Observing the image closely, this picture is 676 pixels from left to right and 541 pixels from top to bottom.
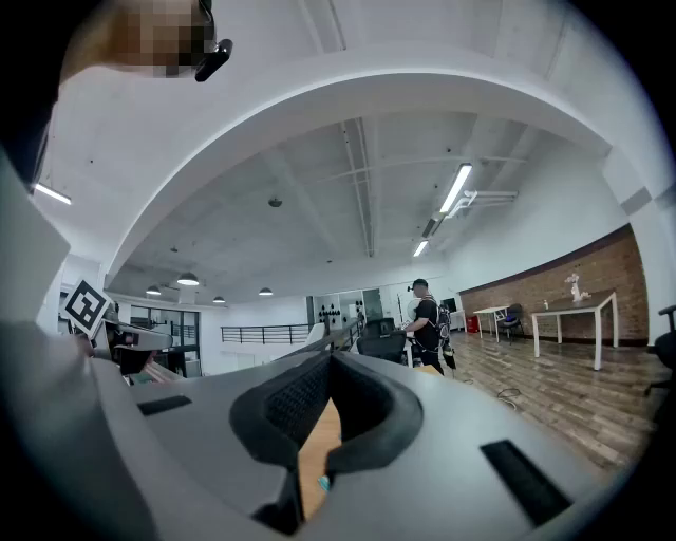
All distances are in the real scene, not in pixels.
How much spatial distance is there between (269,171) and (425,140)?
2407mm

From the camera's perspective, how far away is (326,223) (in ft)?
12.530

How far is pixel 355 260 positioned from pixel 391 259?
4.176 feet

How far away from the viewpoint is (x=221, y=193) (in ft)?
7.831

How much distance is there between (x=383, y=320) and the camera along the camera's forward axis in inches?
55.70

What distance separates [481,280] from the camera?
3.299 meters

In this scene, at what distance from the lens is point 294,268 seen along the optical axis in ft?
18.858

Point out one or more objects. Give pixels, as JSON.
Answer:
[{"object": "pouch", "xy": [323, 482]}]

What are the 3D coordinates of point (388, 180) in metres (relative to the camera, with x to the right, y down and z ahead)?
(0.947, -1.676, 2.555)

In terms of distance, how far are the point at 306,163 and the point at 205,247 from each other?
3824 mm

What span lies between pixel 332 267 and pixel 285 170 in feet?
12.380

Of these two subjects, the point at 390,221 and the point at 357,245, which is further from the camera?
the point at 357,245

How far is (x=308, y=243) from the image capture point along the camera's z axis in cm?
462.6

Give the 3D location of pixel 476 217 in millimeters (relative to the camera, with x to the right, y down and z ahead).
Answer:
(3519, -1390, 3068)

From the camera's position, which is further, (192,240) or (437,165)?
(192,240)

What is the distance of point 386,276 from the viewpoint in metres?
5.328

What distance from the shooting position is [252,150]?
27.31 inches
